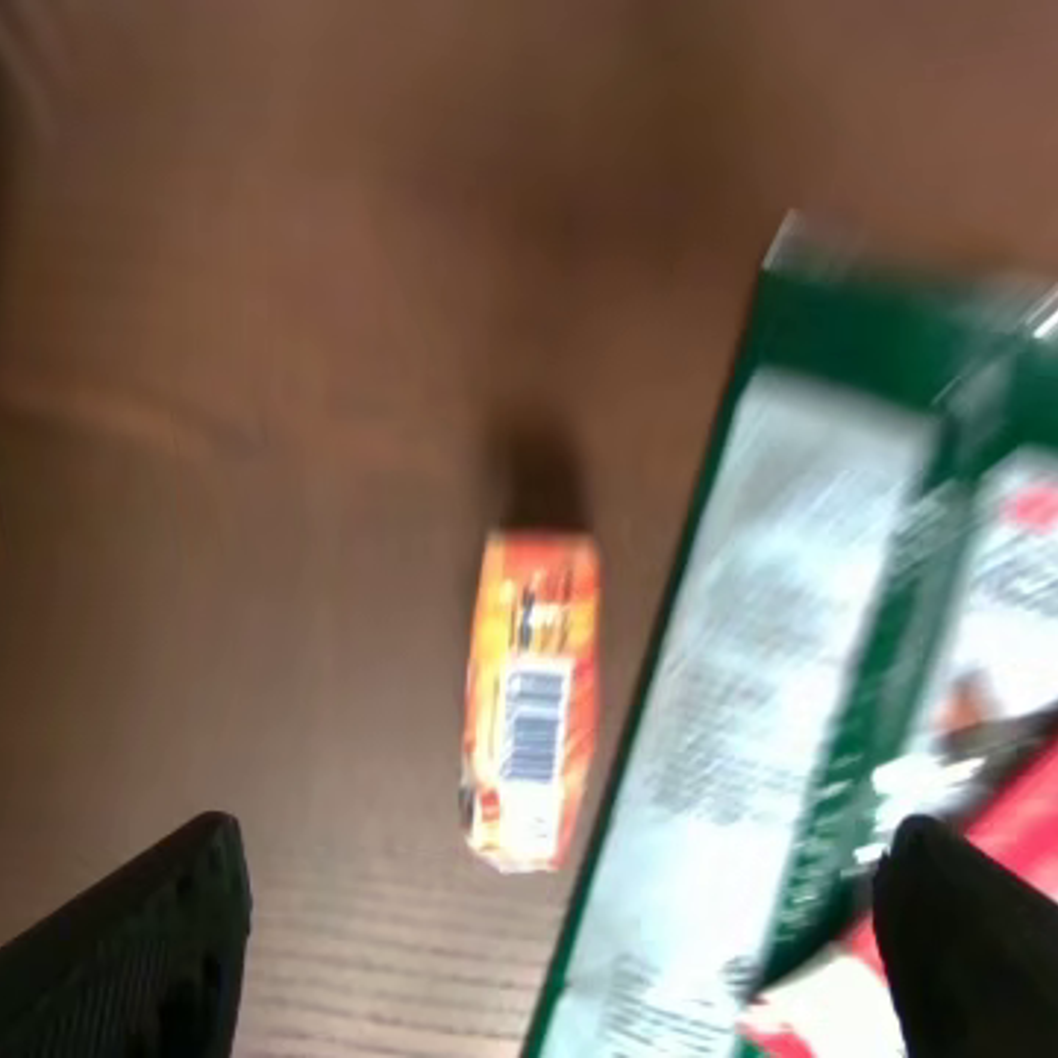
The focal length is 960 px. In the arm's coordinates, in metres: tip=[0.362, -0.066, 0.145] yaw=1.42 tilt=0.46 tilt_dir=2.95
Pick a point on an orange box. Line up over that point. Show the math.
Orange box: at (530, 730)
Spot straight below the gripper: (535, 685)
Offset right in the picture ≈ 0.000 m
Offset up in the picture ≈ -0.010 m
Picture right, in the arm's axes = (cos(yaw), sin(yaw)) = (cos(1.42), sin(1.42)) = (0.150, 0.989)
Picture up, in the arm's axes = (-sin(yaw), cos(yaw)) = (-0.989, 0.150)
Move = offset right × picture right + offset up × picture up = 0.000 × (0.150, 0.989) + (-0.010) × (-0.989, 0.150) = (0.010, -0.002) m
New position = tip + move = (0.362, -0.066) + (0.010, -0.002) = (0.372, -0.068) m
Distance to move = √(0.010² + (-0.002)²) = 0.010 m
Lined up before moving (within 0.02 m)? 0.010 < 0.02, so yes
